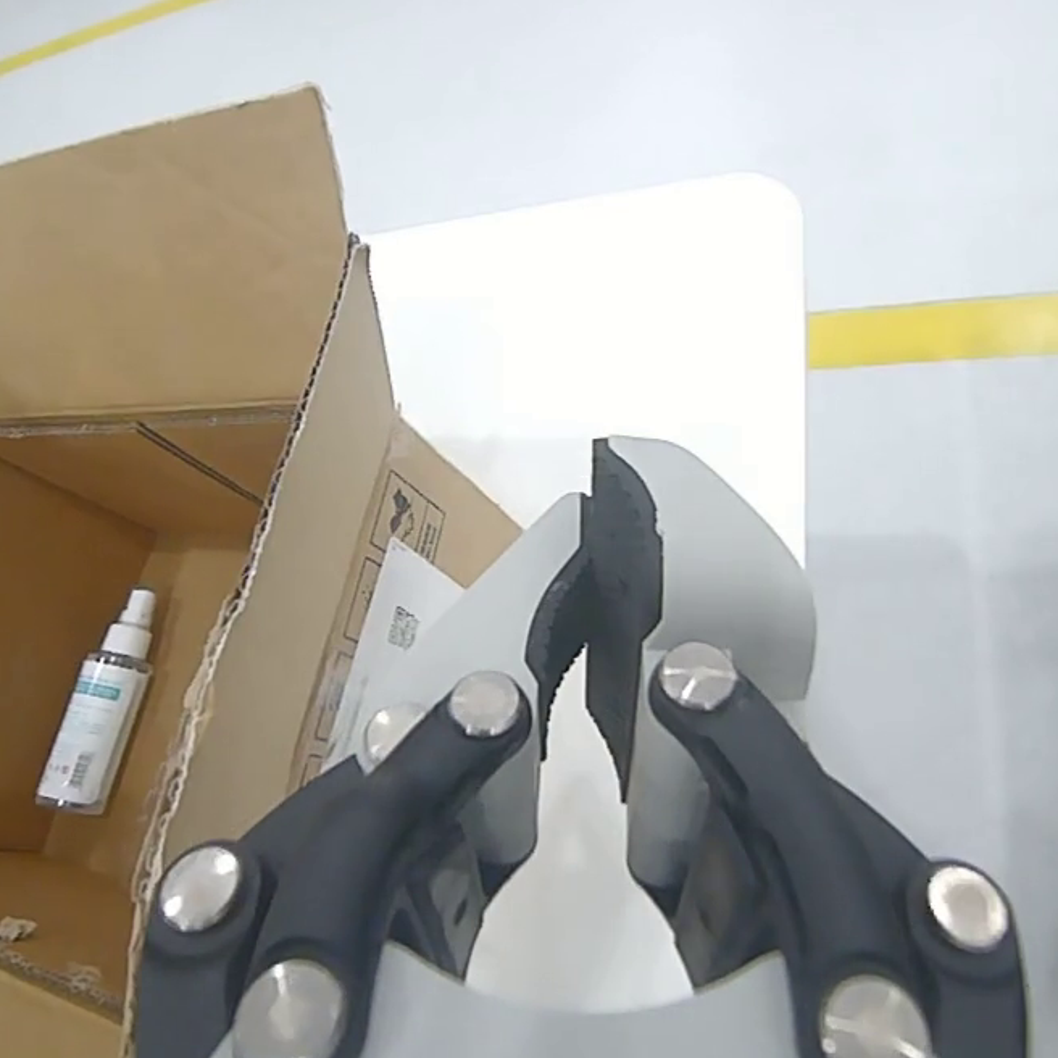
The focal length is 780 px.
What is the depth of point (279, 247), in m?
0.31
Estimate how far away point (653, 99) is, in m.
1.45
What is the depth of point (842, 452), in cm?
106.4
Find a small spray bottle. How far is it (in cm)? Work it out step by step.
Pixel: (94, 733)
Edges: (67, 810), (145, 589)
Size in pixels = sqrt((145 - 67)^2 + (810 - 589)^2) = 234 px
True size ≈ 13.9 cm
Depth = focal length * true size / size in pixels = 780 * 13.9 / 234 = 46.3 cm
